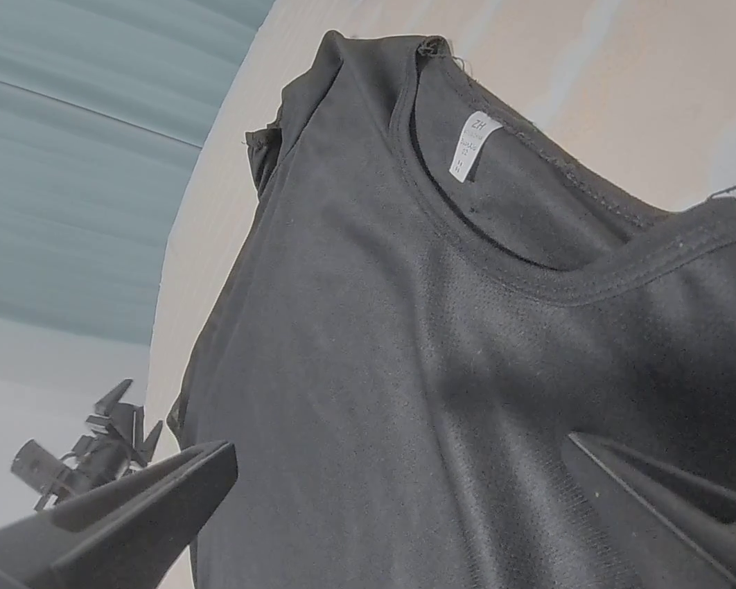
- The spot at <283, 338> is how far from the camera?
1) 82 millimeters
2) 261 millimeters
3) 465 millimeters
4) 146 millimeters
- 2)
- Length of the straight line joining the spot at <244, 549> and the spot at <668, 119>?
1) 385 millimeters
2) 627 millimeters
- 1)
- Of the spot at <244, 549> and the spot at <314, 537>, which is a longer way from the camera?
1) the spot at <244, 549>
2) the spot at <314, 537>
- 1)
- Give the depth of the spot at <485, 366> relative to the camera.
1) 124 millimeters
2) 259 millimeters
- 1)
